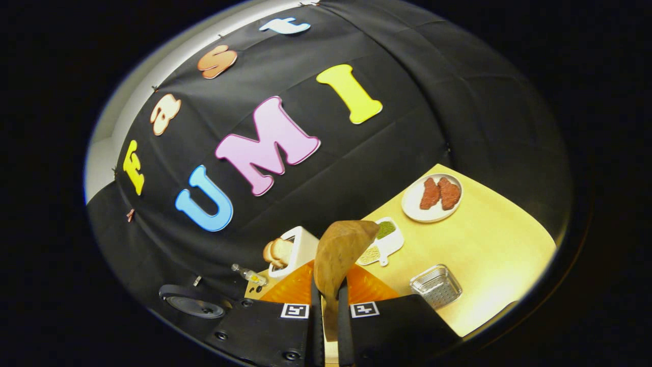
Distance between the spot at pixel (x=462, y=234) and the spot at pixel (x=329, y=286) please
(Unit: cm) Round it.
About 40 cm
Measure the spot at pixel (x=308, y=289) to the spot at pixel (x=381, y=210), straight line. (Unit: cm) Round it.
About 56 cm
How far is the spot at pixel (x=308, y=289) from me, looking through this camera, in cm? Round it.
About 9 cm
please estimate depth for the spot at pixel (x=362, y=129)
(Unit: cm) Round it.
About 63 cm
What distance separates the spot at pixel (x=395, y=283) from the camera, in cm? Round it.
About 32 cm
